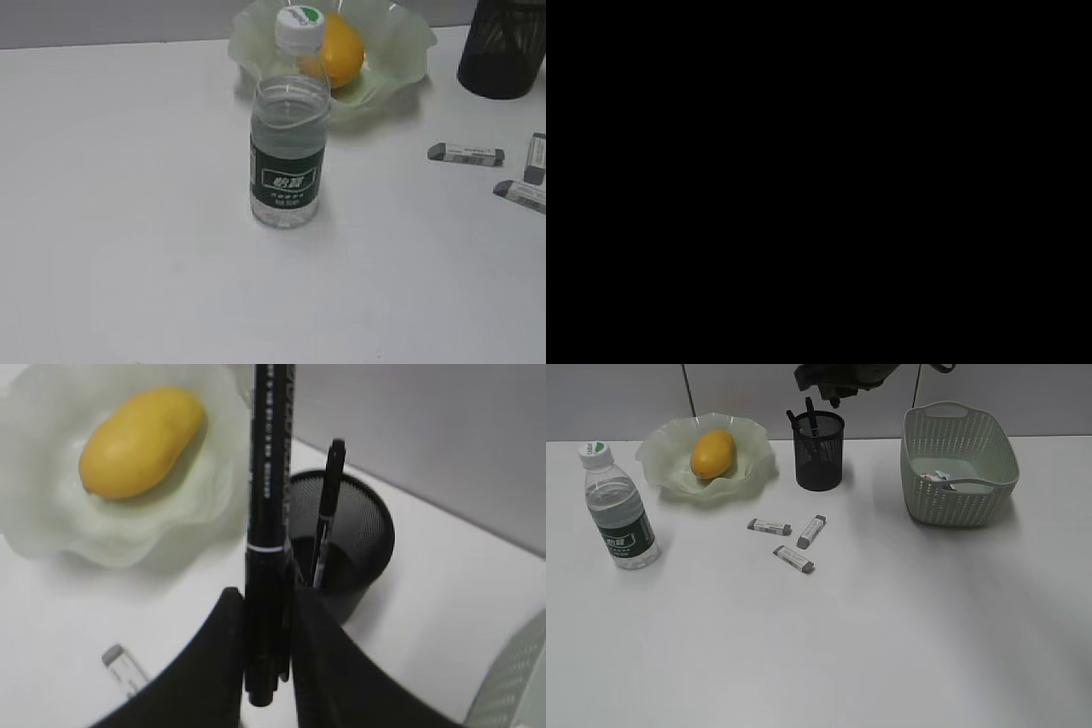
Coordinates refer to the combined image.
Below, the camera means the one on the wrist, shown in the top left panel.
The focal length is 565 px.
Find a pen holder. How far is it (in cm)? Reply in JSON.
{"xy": [508, 46], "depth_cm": 56.0}
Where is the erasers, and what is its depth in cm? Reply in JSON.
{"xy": [466, 154], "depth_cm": 52.5}
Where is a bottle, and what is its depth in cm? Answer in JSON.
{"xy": [288, 149], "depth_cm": 41.6}
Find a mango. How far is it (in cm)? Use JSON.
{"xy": [341, 49], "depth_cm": 56.9}
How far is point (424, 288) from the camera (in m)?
0.434
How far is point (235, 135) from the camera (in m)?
0.569
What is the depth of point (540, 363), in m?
0.389
